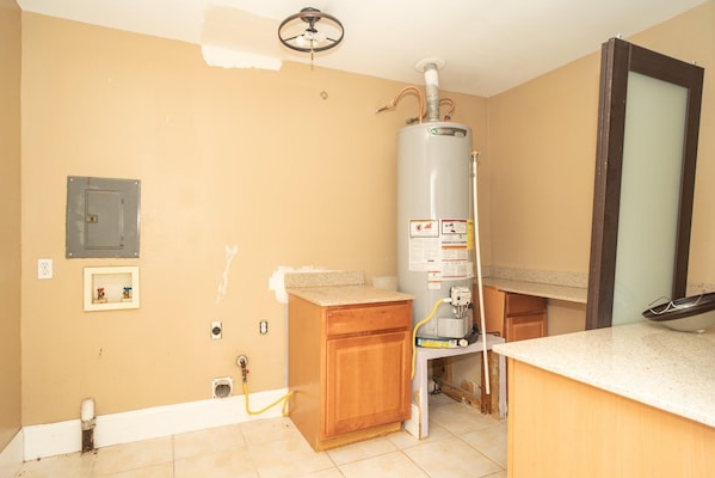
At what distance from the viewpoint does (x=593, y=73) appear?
8.70 feet

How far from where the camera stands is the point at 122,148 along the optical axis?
88.8 inches

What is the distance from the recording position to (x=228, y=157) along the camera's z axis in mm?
2502

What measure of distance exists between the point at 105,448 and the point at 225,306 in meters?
0.97

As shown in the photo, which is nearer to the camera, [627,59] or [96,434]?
[627,59]

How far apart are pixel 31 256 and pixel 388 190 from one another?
223 cm

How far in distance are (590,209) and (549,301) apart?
0.71 m

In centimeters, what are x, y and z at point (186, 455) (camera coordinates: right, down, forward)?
(-91, 116, 209)

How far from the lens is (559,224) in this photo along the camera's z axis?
9.46 ft

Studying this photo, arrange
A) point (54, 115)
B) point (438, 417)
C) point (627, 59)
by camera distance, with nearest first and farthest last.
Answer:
point (627, 59)
point (54, 115)
point (438, 417)

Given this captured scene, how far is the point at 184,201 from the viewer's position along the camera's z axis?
2.39 meters

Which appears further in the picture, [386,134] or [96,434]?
[386,134]

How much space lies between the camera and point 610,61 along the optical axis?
1428 mm

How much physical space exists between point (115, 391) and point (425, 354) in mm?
1802

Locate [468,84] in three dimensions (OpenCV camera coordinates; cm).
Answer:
(88, -123, 317)

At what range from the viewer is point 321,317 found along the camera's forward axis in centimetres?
209

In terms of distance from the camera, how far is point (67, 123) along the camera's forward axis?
214 cm

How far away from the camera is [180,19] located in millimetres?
2188

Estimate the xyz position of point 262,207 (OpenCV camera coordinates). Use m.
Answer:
(-0.63, -0.21, 2.59)

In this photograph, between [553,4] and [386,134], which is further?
[386,134]

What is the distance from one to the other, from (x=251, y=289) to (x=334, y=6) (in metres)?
1.72

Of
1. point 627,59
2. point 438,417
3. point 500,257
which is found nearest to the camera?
point 627,59

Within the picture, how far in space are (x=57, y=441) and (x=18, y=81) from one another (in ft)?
6.29
